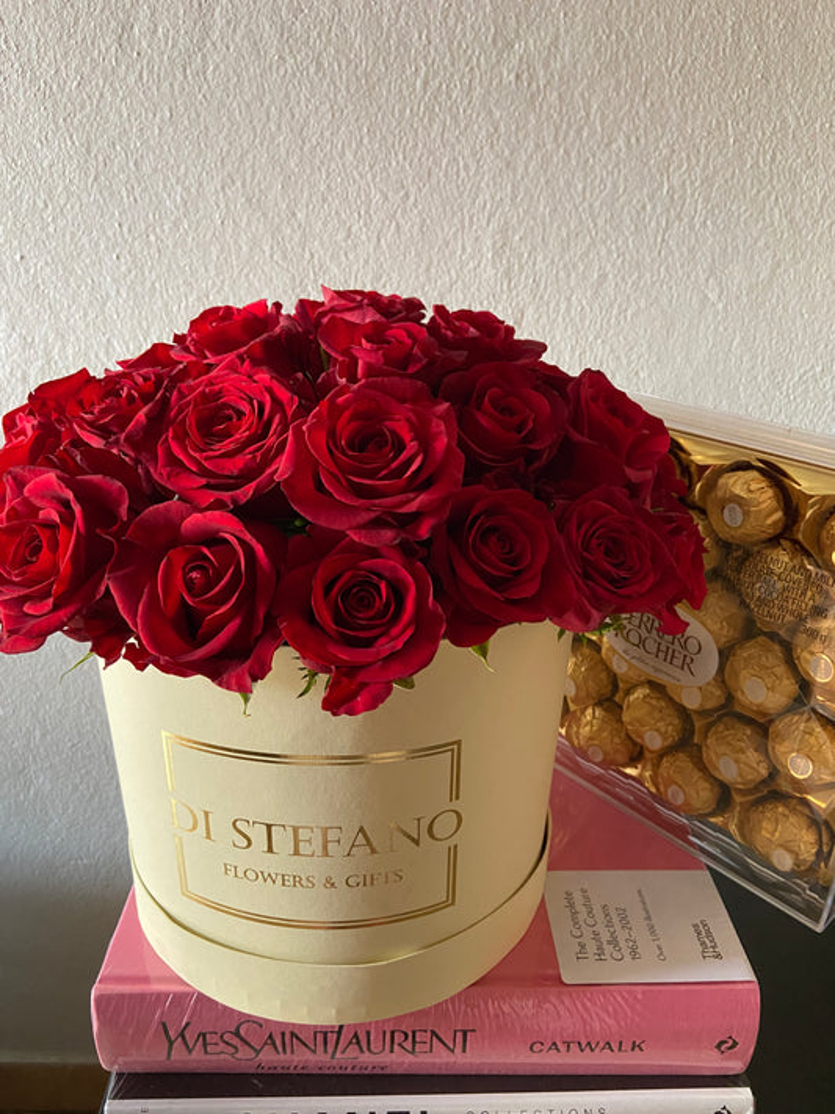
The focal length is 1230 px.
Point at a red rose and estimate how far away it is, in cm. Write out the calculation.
Location: (199, 594)
Edges: (151, 508), (251, 690)
Span in pixels = √((251 - 151)² + (690 - 508)²) = 208 px
Real span ≈ 7.0 cm
Distance from the camera = focal length · real span / span in pixels = 1230 · 7.0 / 208 = 41.4 cm
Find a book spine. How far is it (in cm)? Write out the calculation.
Location: (450, 1034)
Edges: (97, 1039), (755, 1030)
Span in pixels = √((755 - 97)² + (1039 - 1030)²) = 658 px
Real span ≈ 28.3 cm
Distance from the camera = focal length · real span / span in pixels = 1230 · 28.3 / 658 = 52.9 cm
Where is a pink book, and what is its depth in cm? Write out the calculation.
Location: (530, 1012)
Edges: (97, 1041), (741, 951)
Span in pixels = √((741 - 97)² + (1041 - 951)²) = 650 px
Real span ≈ 28.1 cm
Distance from the camera = focal length · real span / span in pixels = 1230 · 28.1 / 650 = 53.2 cm
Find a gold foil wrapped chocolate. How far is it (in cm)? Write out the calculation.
Location: (782, 586)
Edges: (741, 563), (820, 608)
Span in pixels = √((820 - 741)² + (608 - 563)²) = 91 px
Real span ≈ 4.0 cm
Distance from the camera = focal length · real span / span in pixels = 1230 · 4.0 / 91 = 54.1 cm
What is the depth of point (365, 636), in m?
0.41
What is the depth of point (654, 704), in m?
0.60
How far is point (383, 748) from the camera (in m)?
0.46
